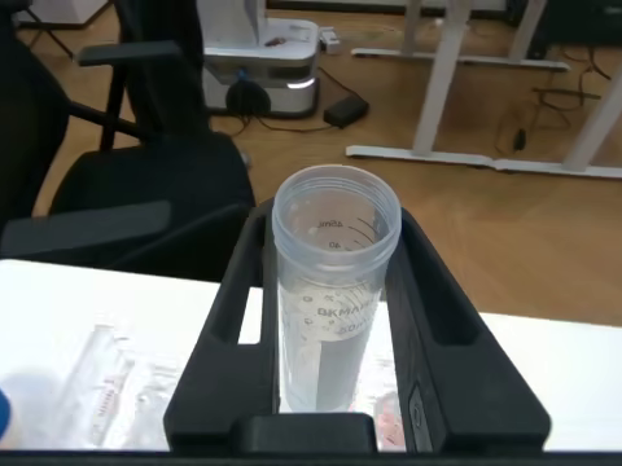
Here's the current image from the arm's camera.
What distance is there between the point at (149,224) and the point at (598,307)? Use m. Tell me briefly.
About 1.32 meters.
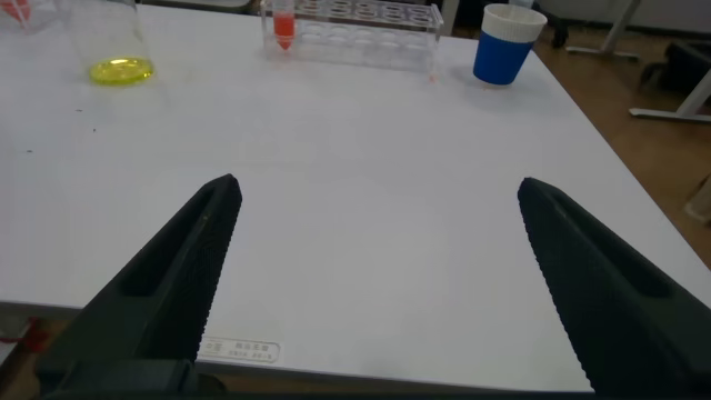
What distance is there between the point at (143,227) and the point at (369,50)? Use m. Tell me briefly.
About 0.38 meters.
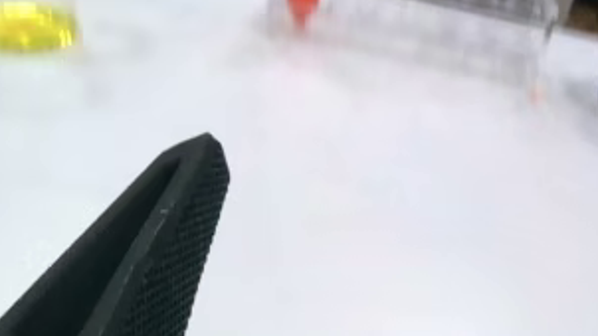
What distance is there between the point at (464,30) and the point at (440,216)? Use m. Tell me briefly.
About 0.22 meters.
